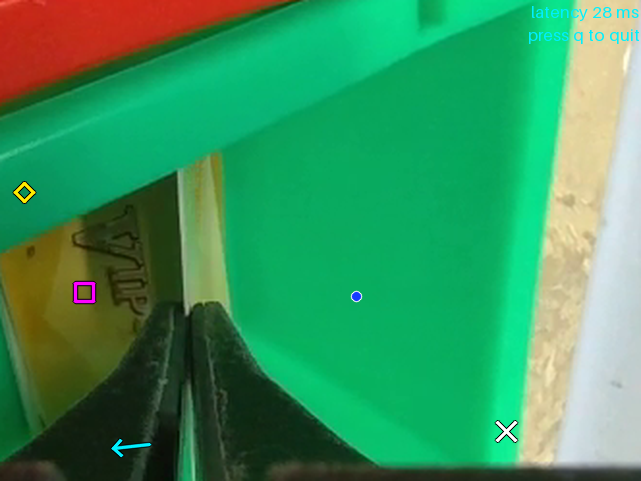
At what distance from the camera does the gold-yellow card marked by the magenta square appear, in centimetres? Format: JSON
{"result_cm": 17}
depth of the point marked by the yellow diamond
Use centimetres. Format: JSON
{"result_cm": 7}
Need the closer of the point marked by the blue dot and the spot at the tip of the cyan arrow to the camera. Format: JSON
{"result": "spot at the tip of the cyan arrow"}
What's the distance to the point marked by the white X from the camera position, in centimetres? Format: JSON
{"result_cm": 17}
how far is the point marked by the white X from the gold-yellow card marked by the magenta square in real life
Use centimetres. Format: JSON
{"result_cm": 9}
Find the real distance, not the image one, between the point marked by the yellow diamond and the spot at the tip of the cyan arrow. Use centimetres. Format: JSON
{"result_cm": 3}
